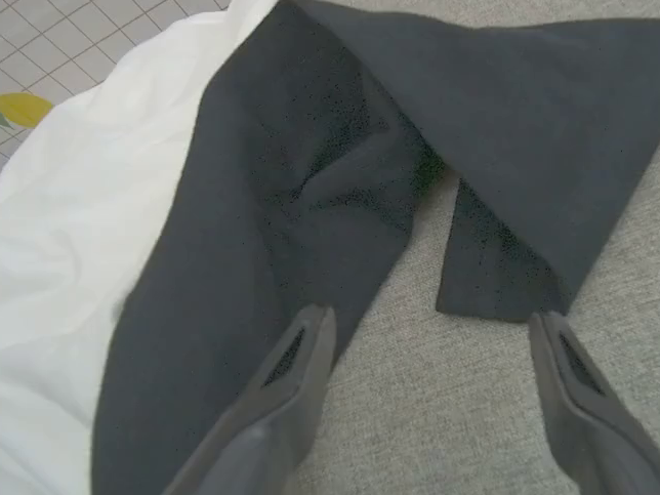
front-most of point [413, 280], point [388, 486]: Point [388, 486]
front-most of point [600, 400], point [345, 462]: Point [600, 400]
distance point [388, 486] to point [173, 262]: 3.5 in
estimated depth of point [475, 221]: 6.2 in
